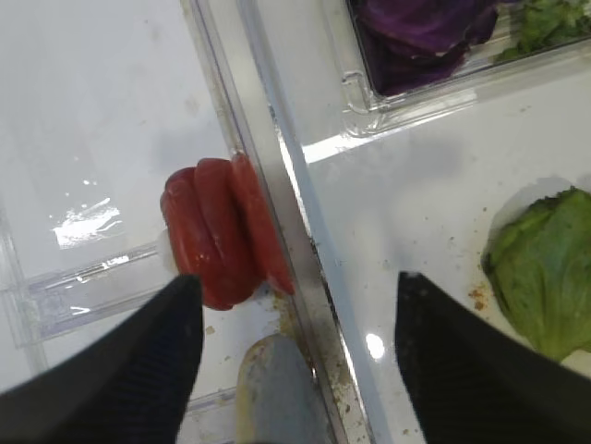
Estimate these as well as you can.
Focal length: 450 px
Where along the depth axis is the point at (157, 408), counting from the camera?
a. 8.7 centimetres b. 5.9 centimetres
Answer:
a. 8.7 centimetres
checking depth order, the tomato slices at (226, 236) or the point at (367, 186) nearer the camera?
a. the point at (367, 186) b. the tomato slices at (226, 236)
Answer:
b. the tomato slices at (226, 236)
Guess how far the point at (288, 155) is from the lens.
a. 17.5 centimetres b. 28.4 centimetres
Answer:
b. 28.4 centimetres
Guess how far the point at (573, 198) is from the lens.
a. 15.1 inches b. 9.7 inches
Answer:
b. 9.7 inches
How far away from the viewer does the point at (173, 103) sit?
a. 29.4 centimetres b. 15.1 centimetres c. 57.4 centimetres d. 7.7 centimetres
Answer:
a. 29.4 centimetres
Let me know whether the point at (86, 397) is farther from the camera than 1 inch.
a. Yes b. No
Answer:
a. Yes
